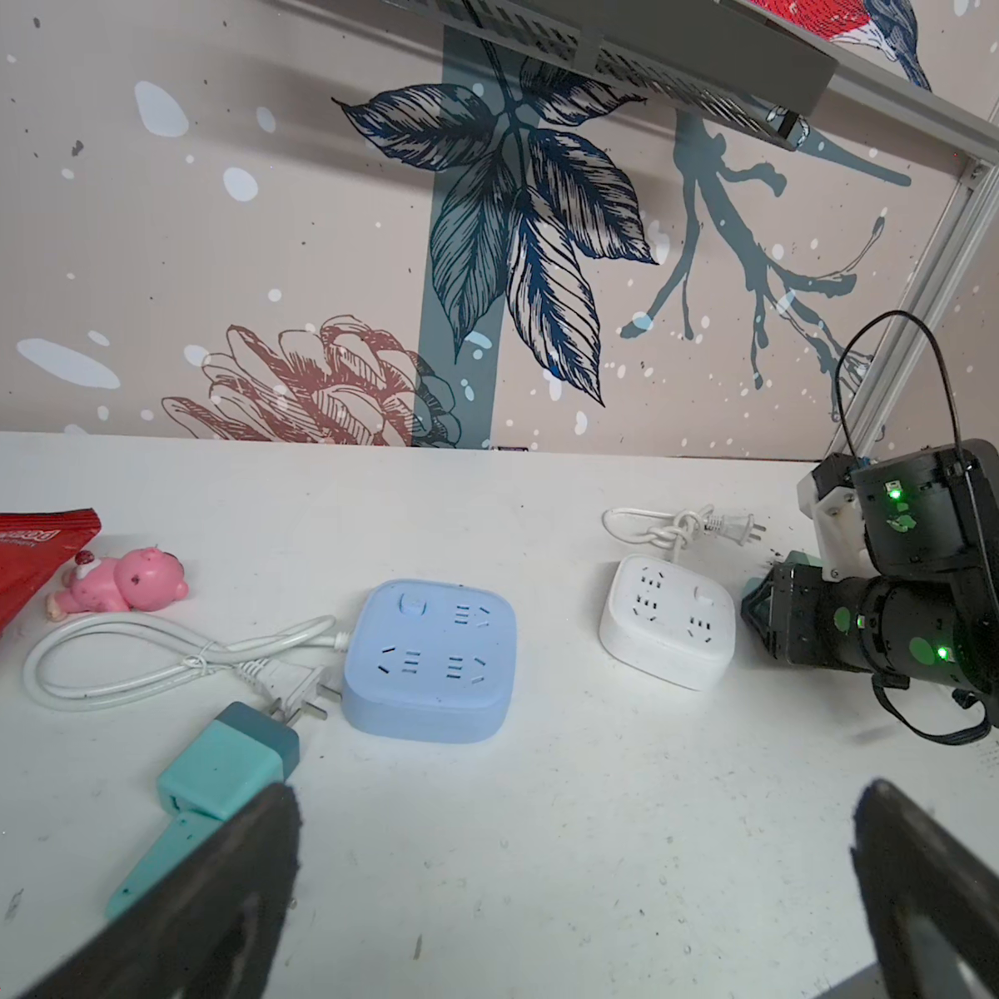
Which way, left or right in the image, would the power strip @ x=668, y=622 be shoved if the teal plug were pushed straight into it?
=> right
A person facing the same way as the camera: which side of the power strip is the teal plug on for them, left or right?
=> left
